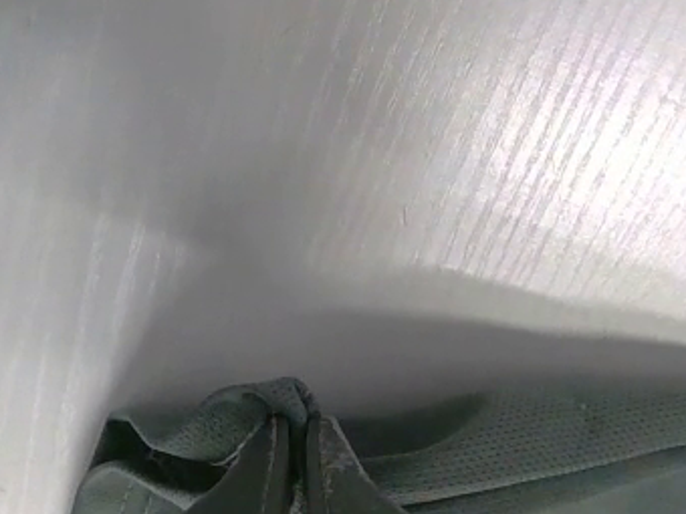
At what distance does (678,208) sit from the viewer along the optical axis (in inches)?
6.11

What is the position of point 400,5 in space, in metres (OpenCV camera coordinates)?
(0.009, -0.042, 0.140)

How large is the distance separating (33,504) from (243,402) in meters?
0.066

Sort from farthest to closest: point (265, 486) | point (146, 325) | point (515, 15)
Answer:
point (146, 325) > point (515, 15) > point (265, 486)

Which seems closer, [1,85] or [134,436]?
[1,85]

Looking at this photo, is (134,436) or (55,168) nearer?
(55,168)

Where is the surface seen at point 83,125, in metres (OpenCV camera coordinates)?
(-0.049, -0.024, 0.149)

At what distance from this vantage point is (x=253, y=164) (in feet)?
0.498

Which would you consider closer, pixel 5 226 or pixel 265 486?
pixel 265 486

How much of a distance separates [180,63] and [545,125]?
0.219ft

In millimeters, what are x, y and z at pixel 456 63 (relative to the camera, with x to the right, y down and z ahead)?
(19, -33, 145)

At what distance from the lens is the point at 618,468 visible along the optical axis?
0.174 meters

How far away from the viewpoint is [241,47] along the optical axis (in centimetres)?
14.3

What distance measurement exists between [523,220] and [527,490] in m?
0.061

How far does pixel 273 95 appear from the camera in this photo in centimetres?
14.7

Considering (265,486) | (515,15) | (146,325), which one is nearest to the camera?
(265,486)

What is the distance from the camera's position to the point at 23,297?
0.163 meters

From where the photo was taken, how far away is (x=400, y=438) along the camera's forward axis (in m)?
0.178

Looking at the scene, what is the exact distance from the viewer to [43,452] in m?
0.180

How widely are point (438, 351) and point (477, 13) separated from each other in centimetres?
6.7

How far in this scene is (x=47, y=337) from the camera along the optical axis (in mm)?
167

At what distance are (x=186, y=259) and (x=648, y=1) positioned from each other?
9.6 centimetres
